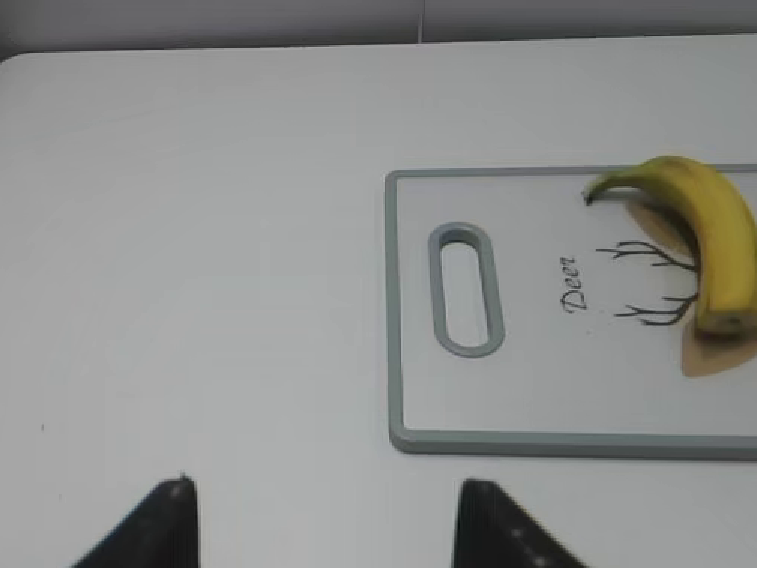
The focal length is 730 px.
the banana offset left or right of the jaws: Right by 22.9 centimetres.
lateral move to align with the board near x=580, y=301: Right by 15.7 centimetres.
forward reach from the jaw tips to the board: 32.6 centimetres.
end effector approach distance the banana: 36.3 centimetres.
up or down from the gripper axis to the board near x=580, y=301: Down.
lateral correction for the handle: Right.
